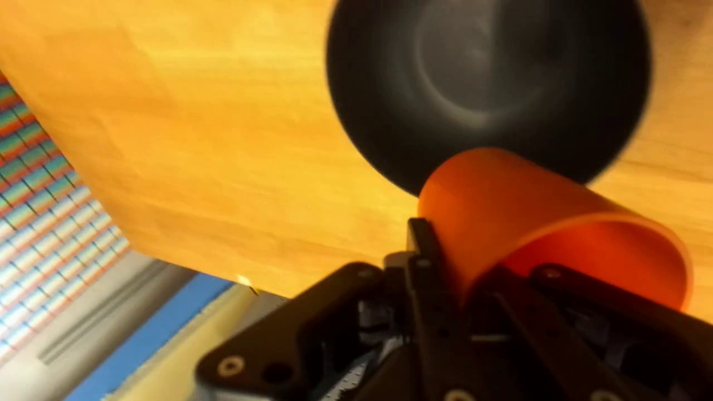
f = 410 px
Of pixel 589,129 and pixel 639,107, pixel 589,129 is lower.
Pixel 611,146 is 5.6cm above the tabletop.
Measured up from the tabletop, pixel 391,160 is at 5.0cm.
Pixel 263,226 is 0.0cm above the tabletop.
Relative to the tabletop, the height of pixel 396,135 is 3.1cm.
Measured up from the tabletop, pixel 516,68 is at 0.0cm.
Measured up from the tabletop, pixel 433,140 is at 1.7cm.
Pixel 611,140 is 5.4cm above the tabletop.
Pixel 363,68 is 3.3cm above the tabletop.
